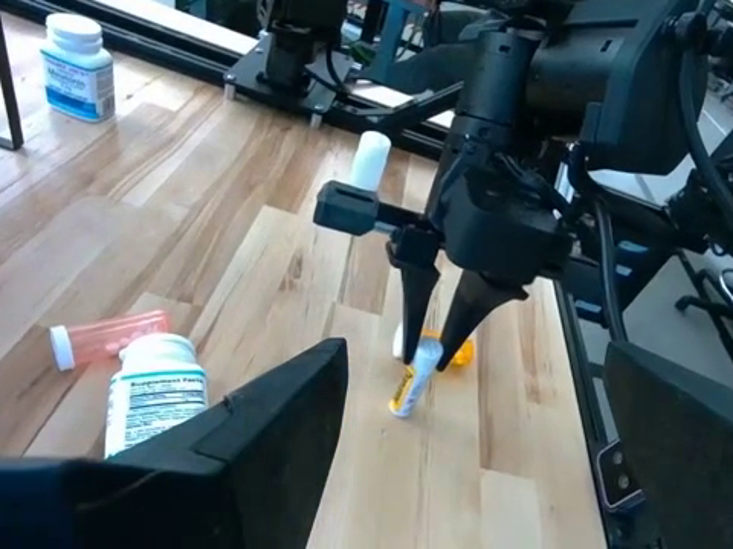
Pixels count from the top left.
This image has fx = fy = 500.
[request] Question for the scene: gripper goes 0.36 m ahead in its facing direction — is the pink bottle near 87,343 still beyond it? Return a boolean.
[reply] False
[request] To center the gripper on the pink bottle near 87,343, go left or right?
[reply] In the photo, the pink bottle near 87,343 is found to the left of the gripper.
